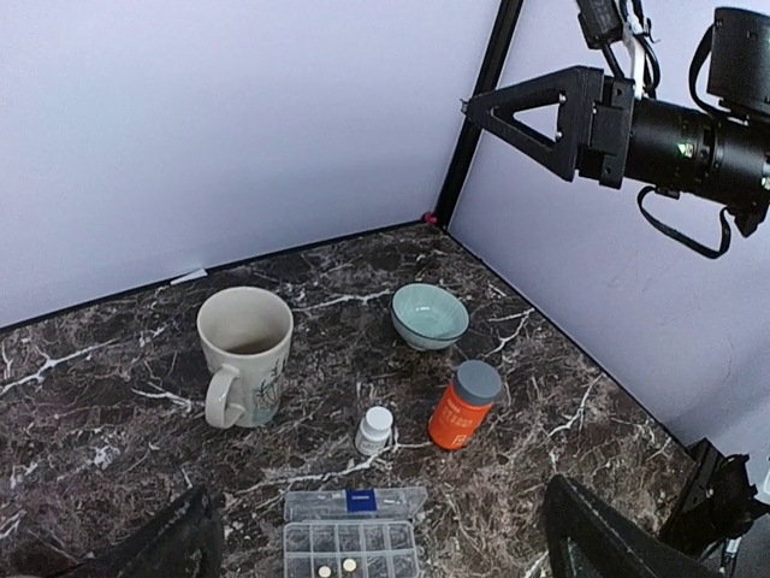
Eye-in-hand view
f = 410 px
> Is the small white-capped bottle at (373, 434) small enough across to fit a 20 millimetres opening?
No
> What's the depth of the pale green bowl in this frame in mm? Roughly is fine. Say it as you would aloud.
Six hundred four millimetres
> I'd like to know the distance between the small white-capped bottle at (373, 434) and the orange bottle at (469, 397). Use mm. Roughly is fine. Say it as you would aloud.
One hundred six millimetres
